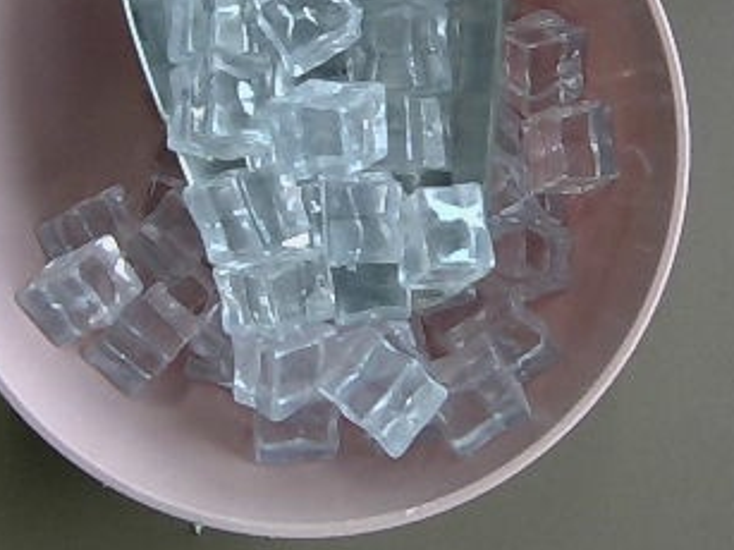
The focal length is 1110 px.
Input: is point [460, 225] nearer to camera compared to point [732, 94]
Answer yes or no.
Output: yes
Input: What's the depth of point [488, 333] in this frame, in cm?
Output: 31 cm
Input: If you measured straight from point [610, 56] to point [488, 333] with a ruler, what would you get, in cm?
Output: 9 cm
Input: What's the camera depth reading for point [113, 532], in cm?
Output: 38 cm
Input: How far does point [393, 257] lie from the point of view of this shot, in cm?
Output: 28 cm
